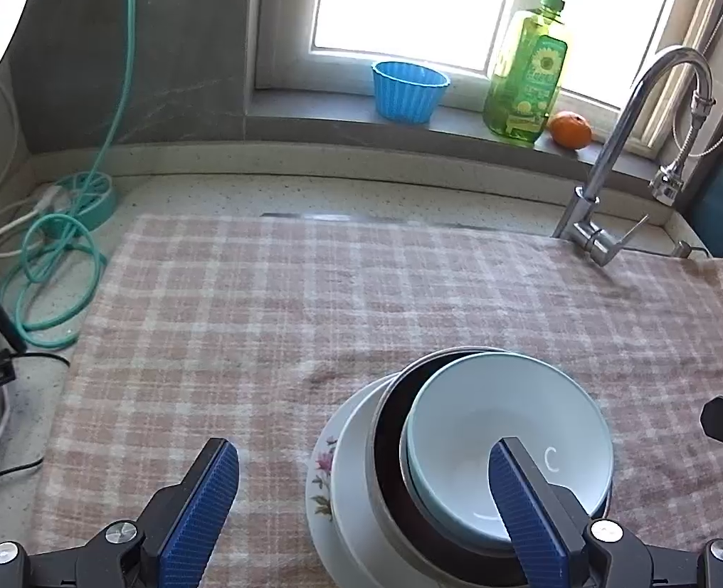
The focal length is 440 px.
the blue cup seen at (410, 91) depth (centimeters) = 54.4
the orange seen at (570, 130) depth (centimeters) = 61.7
the pale blue bowl seen at (475, 413) depth (centimeters) = 21.8
